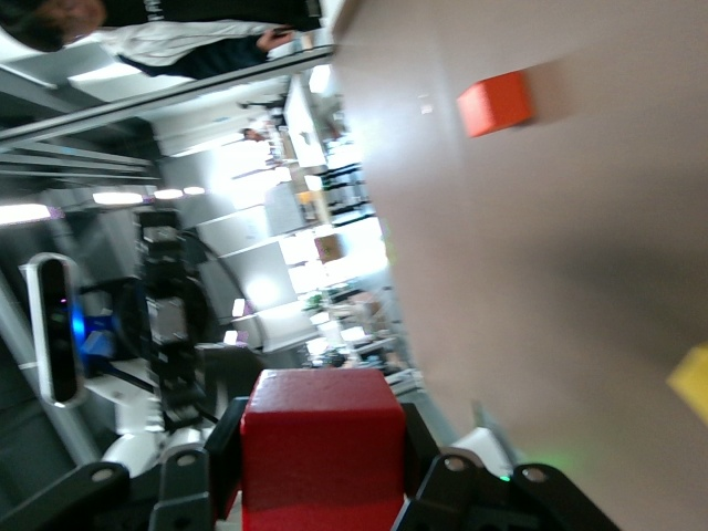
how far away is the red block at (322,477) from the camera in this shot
12.6 centimeters
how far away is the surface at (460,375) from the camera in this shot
100.5 centimeters
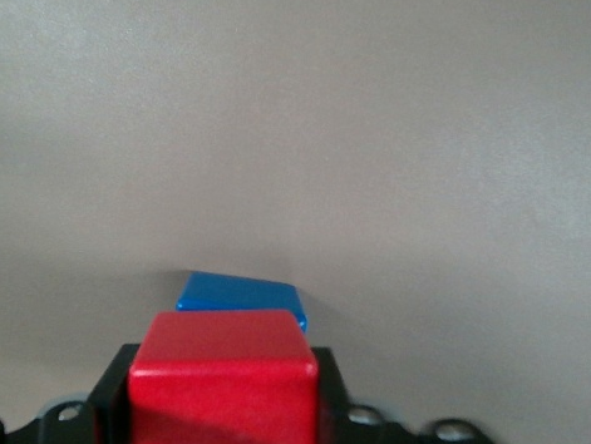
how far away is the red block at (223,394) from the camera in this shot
13.2 centimeters
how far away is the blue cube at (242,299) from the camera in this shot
20.1 centimeters
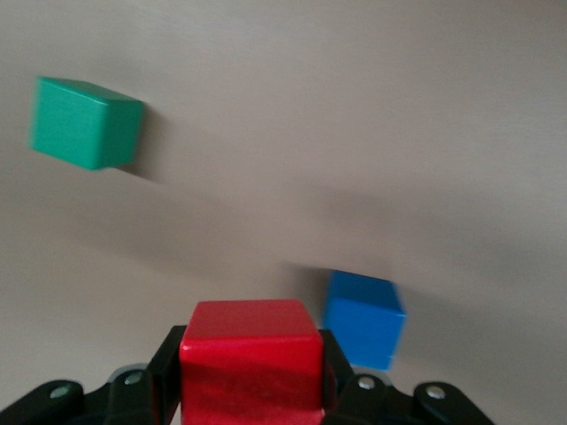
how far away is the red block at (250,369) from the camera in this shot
13.2 centimeters
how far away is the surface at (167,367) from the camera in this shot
12.5 centimeters
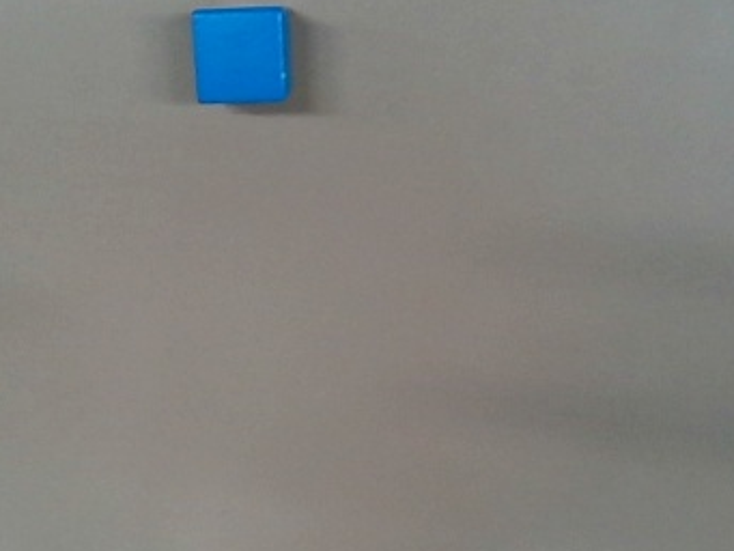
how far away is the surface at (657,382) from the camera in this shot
57.3 centimeters
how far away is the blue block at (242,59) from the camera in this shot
46.2 centimeters
